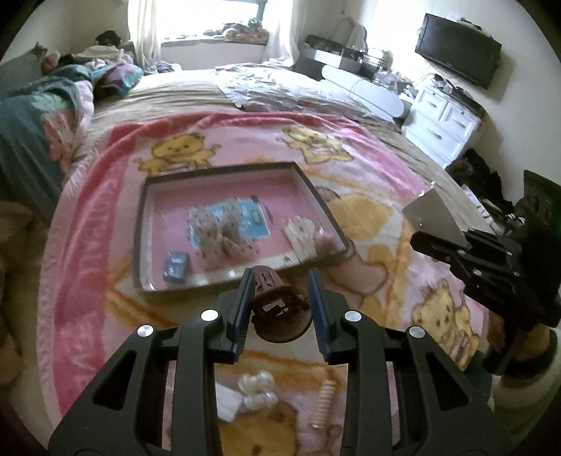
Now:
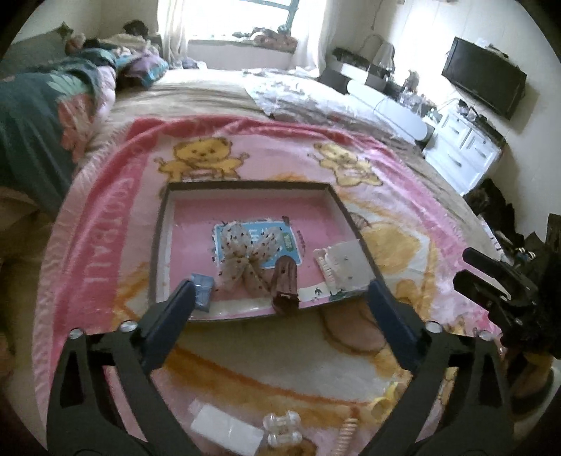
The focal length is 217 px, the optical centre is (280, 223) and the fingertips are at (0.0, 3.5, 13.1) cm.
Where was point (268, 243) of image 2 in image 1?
[238, 220]
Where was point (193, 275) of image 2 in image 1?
[170, 253]
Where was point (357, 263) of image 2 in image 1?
[324, 232]
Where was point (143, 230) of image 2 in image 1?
[127, 222]
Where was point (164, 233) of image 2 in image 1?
[145, 222]
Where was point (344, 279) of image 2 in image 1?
[311, 247]
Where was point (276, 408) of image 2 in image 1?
[251, 370]
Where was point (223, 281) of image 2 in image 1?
[197, 255]
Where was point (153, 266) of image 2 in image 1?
[136, 251]
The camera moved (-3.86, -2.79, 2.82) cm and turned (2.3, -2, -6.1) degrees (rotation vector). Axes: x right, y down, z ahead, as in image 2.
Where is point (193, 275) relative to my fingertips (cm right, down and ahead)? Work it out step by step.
Match in image 1: (170, 253)
Lens distortion: too large to triangulate
Depth by eye ~ 23.7 cm
Right of the camera ~ -10.2 cm
Down from the camera ~ 6.2 cm
From the fingertips = (right, down, depth) - fingertips = (-10.2, 6.2, 23.7) - (0.0, 3.5, 13.1) = (-10.2, 2.7, 10.6) cm
Would the fingertips close on that exact spot? no
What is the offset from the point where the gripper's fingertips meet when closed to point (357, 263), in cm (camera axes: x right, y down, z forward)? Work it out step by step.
Match in image 1: (324, 232)
Lens distortion: too large to triangulate
Depth by eye ~ 27.5 cm
Right of the camera ~ 10.5 cm
Down from the camera ~ 5.3 cm
From the fingertips = (right, down, depth) - fingertips = (10.5, 5.3, 27.5) - (0.0, 3.5, 13.1) = (10.5, 1.8, 14.4) cm
Would the fingertips close on that exact spot? no
